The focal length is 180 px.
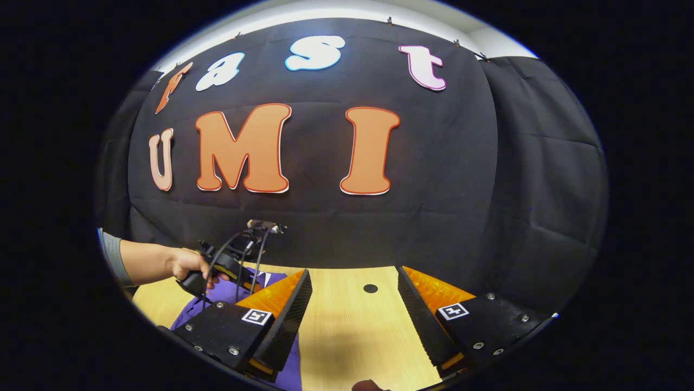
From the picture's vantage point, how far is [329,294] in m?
0.53

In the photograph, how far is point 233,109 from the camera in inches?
15.20

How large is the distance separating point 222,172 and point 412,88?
71.0 cm

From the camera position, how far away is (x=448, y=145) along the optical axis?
529 mm

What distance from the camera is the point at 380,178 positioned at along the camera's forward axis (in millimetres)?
544

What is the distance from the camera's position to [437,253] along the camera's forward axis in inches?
27.80

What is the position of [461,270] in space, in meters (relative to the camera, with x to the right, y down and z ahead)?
(0.566, 0.400, 0.671)

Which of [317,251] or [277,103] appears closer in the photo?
[277,103]

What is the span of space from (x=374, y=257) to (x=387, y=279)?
0.12m

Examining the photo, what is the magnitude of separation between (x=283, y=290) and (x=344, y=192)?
45.5 cm

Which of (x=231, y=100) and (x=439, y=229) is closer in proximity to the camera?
(x=231, y=100)

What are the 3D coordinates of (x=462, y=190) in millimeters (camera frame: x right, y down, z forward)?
(466, -43, 599)

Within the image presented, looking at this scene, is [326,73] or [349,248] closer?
[326,73]

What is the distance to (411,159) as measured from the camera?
0.53 meters

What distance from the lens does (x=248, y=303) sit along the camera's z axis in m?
0.08

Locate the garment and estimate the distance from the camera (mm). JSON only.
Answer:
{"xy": [227, 293], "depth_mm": 415}

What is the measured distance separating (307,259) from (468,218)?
72.7cm

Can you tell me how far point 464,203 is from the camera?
62.0 cm
